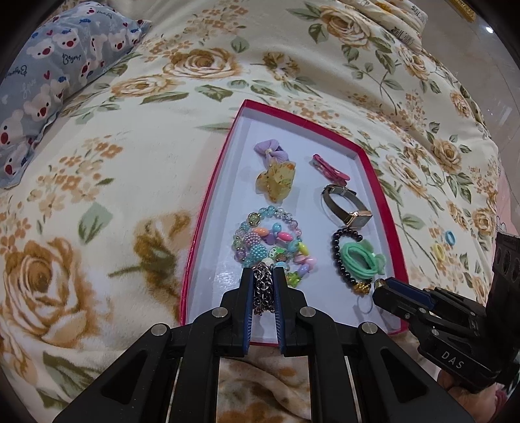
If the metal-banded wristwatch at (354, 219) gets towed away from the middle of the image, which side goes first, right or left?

right

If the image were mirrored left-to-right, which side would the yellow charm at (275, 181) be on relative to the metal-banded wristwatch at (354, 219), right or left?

right

